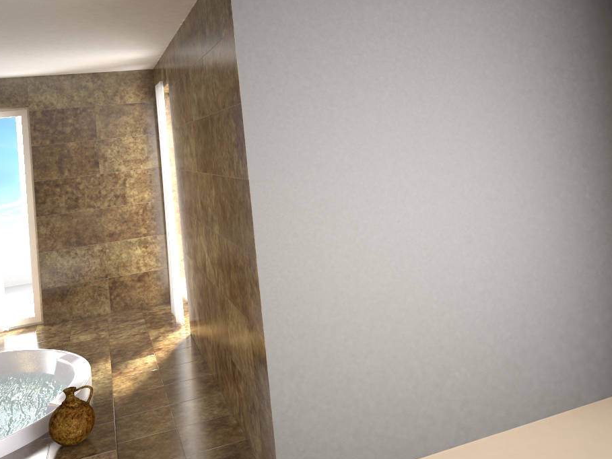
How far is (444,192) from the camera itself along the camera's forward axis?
307 cm

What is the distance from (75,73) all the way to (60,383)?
3.08 metres

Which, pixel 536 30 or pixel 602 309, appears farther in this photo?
pixel 602 309

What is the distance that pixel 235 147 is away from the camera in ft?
9.41

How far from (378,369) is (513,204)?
1119 millimetres

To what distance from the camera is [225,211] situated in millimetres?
3295

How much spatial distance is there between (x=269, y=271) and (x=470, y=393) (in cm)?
125

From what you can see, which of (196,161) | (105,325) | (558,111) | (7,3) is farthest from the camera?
(105,325)

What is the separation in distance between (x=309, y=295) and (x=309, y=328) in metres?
0.15

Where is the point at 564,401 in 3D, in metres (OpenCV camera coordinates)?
(1.38, 0.88, 3.44)

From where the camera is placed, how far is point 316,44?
2743mm

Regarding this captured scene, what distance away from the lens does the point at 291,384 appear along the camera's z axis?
2.89 metres

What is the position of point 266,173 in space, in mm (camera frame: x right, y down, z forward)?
(-185, -256, 2734)

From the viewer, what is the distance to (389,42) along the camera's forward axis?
9.43ft

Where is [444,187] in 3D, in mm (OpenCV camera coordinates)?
(715, -218, 3064)

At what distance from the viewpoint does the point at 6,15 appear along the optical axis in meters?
3.24

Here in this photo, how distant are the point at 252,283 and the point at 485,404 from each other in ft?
4.48

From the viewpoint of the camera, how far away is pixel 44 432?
353cm

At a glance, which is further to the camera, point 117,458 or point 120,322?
point 120,322

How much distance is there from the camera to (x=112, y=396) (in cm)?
394

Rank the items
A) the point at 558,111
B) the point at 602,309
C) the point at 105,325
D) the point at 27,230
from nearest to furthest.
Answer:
the point at 558,111, the point at 602,309, the point at 105,325, the point at 27,230

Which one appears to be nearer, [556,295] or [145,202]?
[556,295]

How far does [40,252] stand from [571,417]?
486 cm
